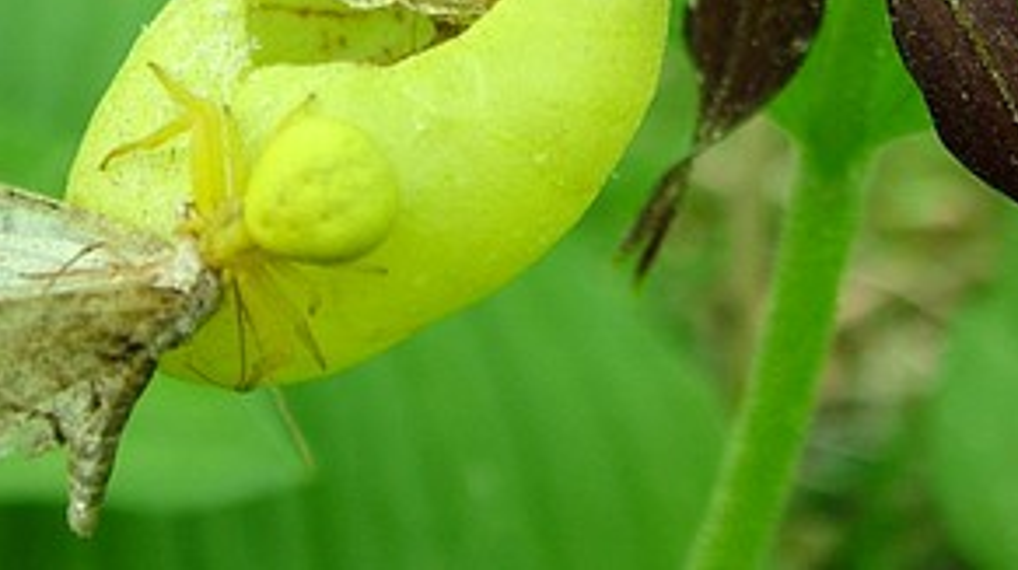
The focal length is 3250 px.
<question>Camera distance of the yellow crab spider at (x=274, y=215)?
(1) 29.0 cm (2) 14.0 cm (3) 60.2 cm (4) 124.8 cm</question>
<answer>2</answer>
